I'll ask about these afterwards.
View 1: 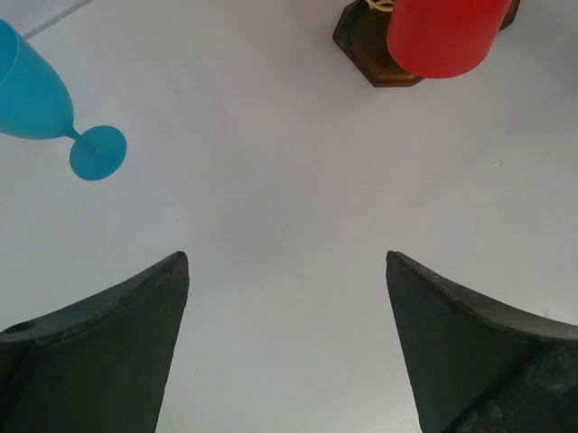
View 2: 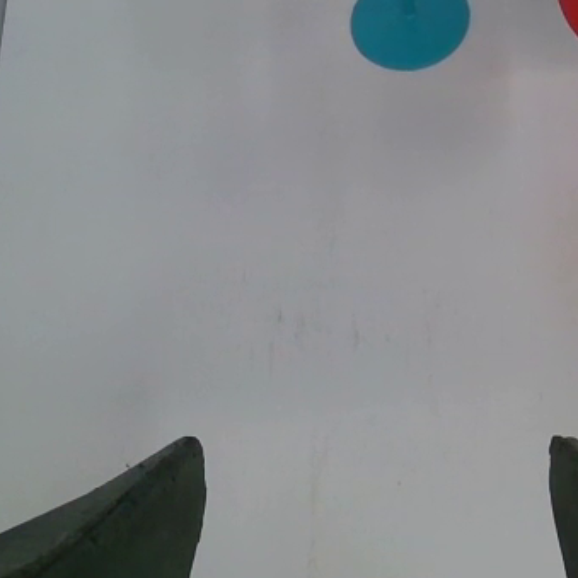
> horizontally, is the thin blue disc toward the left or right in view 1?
Left
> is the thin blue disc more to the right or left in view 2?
Right
